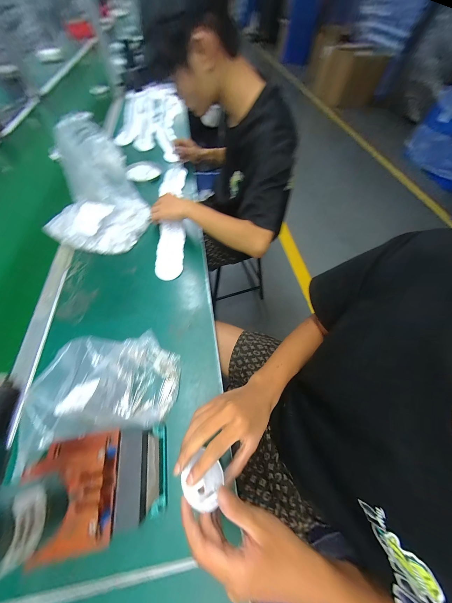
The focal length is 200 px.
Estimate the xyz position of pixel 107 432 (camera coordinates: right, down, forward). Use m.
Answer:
(-0.163, 0.180, 0.275)

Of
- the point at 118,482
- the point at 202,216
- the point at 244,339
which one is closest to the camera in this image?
the point at 118,482

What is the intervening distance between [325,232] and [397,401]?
1.184m

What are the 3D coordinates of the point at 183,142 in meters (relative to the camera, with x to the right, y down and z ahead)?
(-0.160, -0.599, 0.755)

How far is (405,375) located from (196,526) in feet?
0.900

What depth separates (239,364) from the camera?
56.9cm

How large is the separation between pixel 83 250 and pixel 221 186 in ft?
1.583

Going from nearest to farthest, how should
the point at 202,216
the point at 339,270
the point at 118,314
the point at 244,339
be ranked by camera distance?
1. the point at 339,270
2. the point at 118,314
3. the point at 202,216
4. the point at 244,339

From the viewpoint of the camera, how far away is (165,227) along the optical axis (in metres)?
0.576

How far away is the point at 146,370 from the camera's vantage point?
0.385 metres

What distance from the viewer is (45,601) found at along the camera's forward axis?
0.790ft

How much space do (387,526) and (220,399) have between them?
207 mm

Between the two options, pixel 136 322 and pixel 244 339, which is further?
pixel 244 339

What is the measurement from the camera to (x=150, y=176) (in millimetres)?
864

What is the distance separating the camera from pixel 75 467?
22.9 centimetres

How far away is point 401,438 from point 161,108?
5.374 ft

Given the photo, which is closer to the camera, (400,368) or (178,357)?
(400,368)

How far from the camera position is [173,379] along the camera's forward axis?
377mm

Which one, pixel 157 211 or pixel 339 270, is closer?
pixel 339 270

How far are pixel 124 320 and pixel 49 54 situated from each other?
104.45 inches

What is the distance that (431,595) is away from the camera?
0.533ft

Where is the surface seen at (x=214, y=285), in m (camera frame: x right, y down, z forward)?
(-0.072, -0.099, 1.269)

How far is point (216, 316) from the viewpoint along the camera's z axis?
127.1cm
